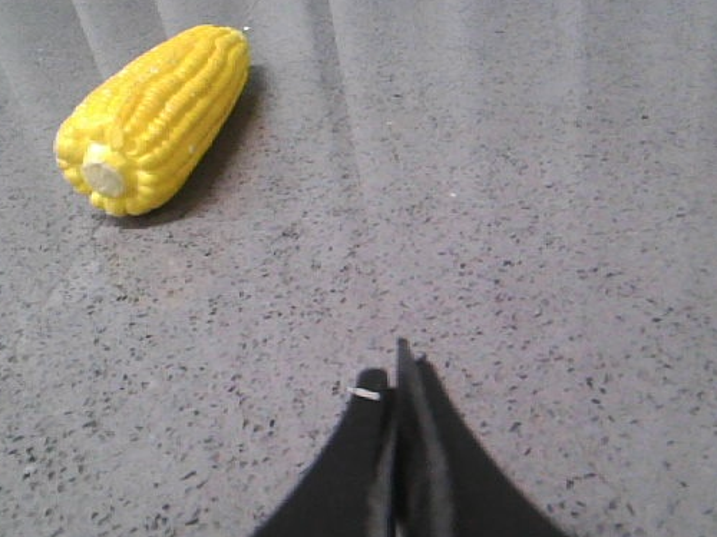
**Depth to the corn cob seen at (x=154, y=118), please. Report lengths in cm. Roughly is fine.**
It's 29cm away.

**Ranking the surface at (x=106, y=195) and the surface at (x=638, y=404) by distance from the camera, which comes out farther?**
It would be the surface at (x=106, y=195).

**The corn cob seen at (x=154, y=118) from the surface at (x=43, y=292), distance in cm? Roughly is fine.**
Best guess: 8cm.

